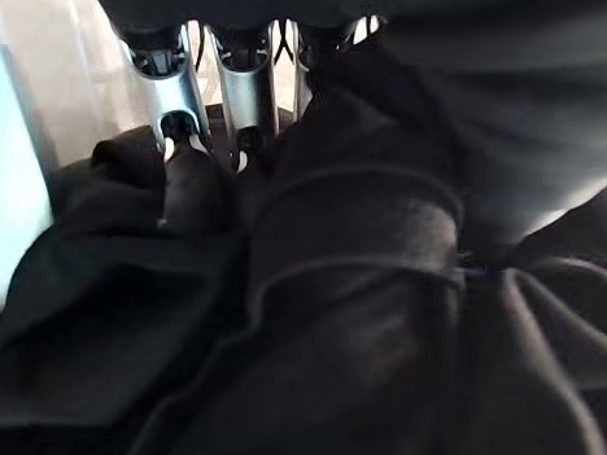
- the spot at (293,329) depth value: 8 cm.
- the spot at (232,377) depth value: 8 cm.
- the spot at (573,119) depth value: 7 cm.
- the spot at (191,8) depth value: 8 cm.
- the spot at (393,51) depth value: 7 cm.
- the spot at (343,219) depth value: 8 cm.
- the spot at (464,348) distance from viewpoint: 7 cm.
